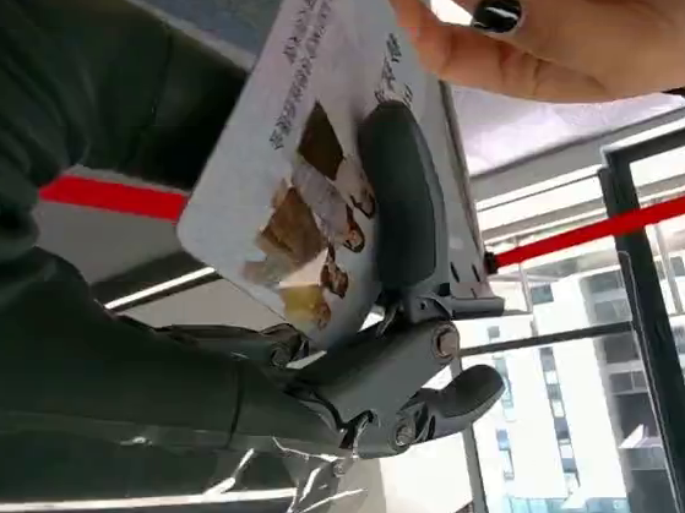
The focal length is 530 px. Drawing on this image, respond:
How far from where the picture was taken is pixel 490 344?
378.2 centimetres

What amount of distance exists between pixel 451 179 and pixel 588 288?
8.256ft

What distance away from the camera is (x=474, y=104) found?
93.86 inches

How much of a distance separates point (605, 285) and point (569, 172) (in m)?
0.840

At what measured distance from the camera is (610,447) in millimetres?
3210

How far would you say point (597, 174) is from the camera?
3.185 m

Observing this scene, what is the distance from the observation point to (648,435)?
3.062 meters

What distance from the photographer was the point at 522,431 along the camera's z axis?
3.591 metres

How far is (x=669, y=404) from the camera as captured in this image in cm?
285.2

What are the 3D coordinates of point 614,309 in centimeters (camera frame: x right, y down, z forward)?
(176.5, 34.4, 325.7)

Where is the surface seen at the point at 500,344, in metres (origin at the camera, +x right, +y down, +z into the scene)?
(1.148, 0.640, 3.748)

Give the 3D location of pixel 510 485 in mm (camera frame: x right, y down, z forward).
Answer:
(1172, 1602, 3599)

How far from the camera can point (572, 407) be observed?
133.47 inches

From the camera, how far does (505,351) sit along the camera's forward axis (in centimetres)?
371.2

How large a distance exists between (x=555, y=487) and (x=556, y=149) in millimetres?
2232
